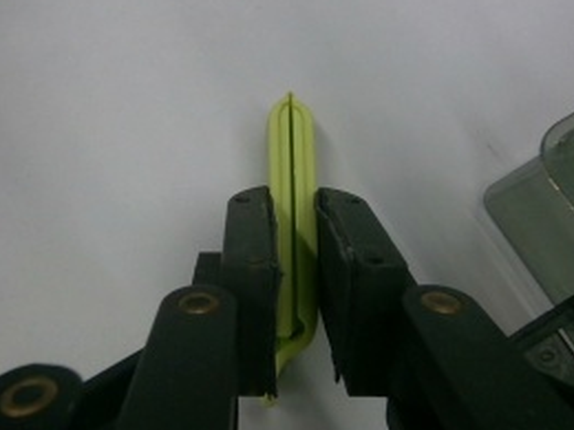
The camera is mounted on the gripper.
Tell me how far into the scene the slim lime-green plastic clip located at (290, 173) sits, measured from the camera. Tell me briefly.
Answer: The camera is 8.9 cm from the slim lime-green plastic clip located at (290, 173).
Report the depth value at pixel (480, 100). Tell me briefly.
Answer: 12.3 cm or so.
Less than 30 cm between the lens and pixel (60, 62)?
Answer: yep
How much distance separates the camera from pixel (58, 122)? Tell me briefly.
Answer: The depth is 11.7 cm.
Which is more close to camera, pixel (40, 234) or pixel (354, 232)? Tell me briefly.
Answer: Going with pixel (354, 232).
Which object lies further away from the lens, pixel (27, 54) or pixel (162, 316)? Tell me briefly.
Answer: Probably pixel (27, 54).
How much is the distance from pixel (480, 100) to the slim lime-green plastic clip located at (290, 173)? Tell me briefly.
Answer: The distance is about 6.3 cm.
